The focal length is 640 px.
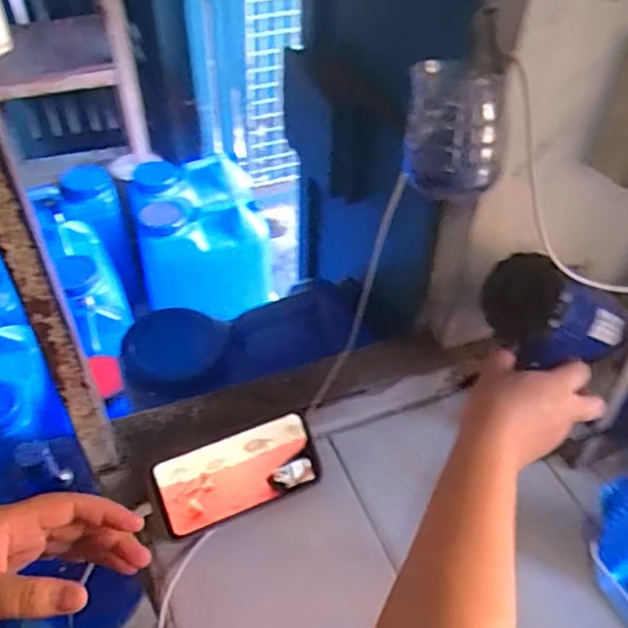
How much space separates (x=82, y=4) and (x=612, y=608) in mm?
1715

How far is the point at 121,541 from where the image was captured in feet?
1.302

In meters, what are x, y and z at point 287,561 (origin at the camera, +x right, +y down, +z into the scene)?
(-0.024, 0.225, 0.585)

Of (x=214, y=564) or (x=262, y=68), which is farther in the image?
(x=262, y=68)

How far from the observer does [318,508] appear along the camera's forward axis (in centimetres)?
61.2

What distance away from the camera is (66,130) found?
6.255ft

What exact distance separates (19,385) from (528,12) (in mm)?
1072

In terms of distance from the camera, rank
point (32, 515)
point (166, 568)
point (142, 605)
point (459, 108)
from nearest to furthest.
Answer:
point (32, 515), point (459, 108), point (166, 568), point (142, 605)

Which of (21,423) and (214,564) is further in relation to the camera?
(21,423)

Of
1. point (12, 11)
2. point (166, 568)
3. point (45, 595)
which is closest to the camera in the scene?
point (45, 595)

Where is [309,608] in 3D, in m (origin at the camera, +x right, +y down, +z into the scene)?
(-0.004, 0.256, 0.561)

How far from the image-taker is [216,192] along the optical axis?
64.01 inches

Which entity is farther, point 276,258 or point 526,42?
point 276,258

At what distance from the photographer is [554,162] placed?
56.3cm

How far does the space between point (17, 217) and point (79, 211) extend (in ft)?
4.028

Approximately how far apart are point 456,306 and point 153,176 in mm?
1097

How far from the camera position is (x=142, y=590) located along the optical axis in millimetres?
1229

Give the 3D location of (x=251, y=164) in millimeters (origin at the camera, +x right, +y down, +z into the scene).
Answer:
(-190, -455, 1960)

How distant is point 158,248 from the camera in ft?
4.934

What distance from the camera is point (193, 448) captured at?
60.6 cm

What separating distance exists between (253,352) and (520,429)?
32.6 centimetres

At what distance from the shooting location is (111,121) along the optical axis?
73.53 inches

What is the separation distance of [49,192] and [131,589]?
0.884 metres
